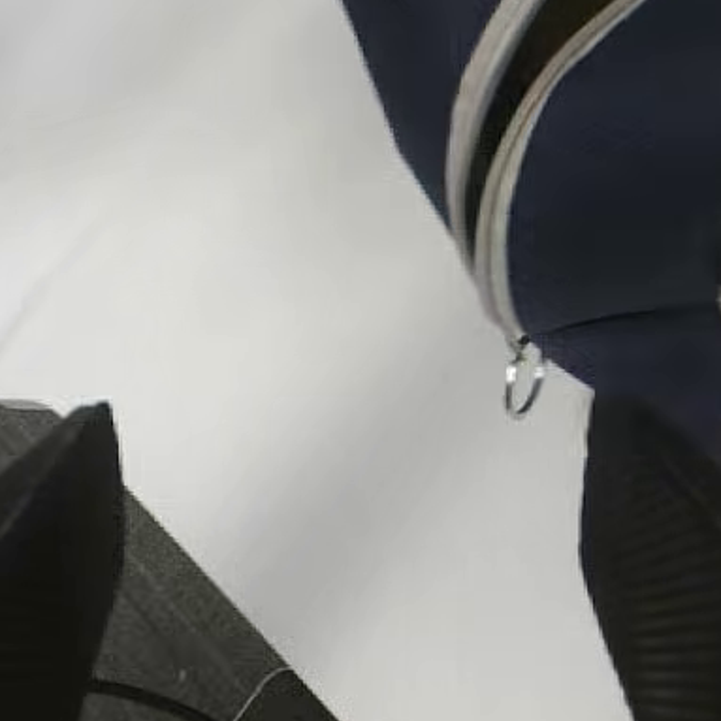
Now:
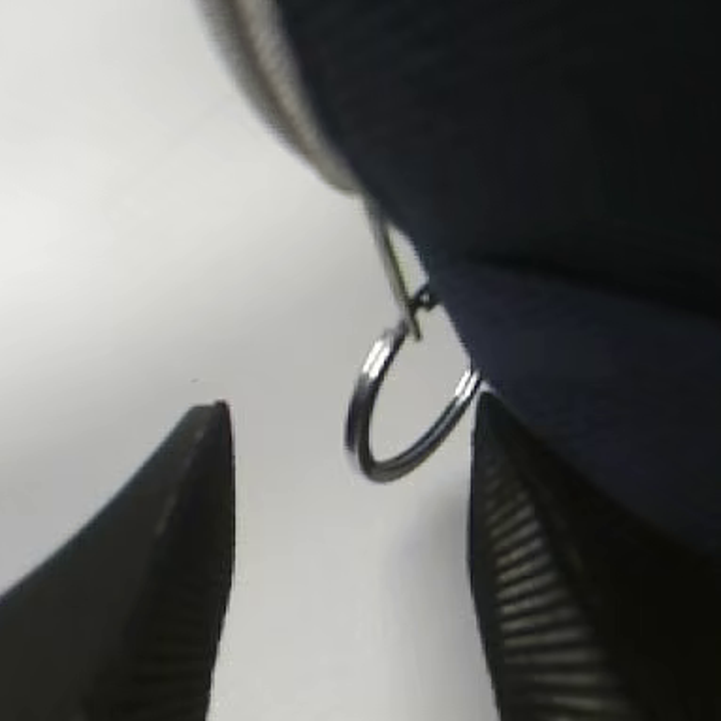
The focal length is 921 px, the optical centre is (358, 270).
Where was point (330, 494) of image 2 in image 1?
[484, 450]
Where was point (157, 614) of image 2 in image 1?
on the gripper
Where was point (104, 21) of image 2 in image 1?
[211, 245]
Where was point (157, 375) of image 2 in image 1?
[359, 431]
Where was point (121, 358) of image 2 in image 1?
[333, 431]
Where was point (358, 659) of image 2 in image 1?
[535, 517]
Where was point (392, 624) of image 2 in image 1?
[544, 494]
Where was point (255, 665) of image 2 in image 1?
[486, 543]
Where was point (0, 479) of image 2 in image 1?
[297, 520]
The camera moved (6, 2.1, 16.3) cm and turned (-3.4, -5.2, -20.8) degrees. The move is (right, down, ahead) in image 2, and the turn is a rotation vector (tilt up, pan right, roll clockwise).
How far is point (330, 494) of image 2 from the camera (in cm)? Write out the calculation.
In image 1: (484, 450)
Lens distortion: small
With the camera's turn undone = (484, 450) rotated by (3.4, 5.2, 20.8) degrees = (504, 445)
Disparity in x = 504 - 330 = 174 px
Pixels from centre = 504 - 358 = 146 px
Depth = (focal length × move right - pixels from centre × move ahead) / disparity = (921 × 6 - 146 × 16.3) / 174 = (5526 - 2379.8) / 174 = 3146.2 / 174 = 18.1 cm
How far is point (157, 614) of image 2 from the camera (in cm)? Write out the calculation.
In image 1: it moves with the camera, so can't triangulate
Depth by eye ≈ 7.7 cm
